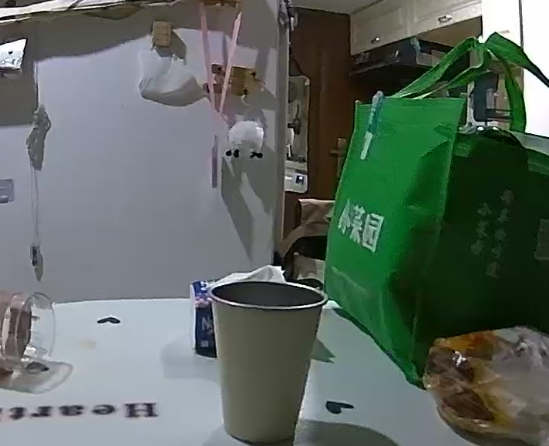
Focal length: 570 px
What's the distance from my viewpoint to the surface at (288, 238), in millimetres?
Maybe 1466 mm.
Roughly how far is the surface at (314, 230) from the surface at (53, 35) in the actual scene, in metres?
Straight line: 0.807 m.
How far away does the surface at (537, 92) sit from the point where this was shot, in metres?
1.968 m, roughly.
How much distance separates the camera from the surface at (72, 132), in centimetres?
Around 130.6 cm.
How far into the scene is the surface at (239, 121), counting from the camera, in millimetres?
It's about 1396 mm away.
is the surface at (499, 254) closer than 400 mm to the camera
No.
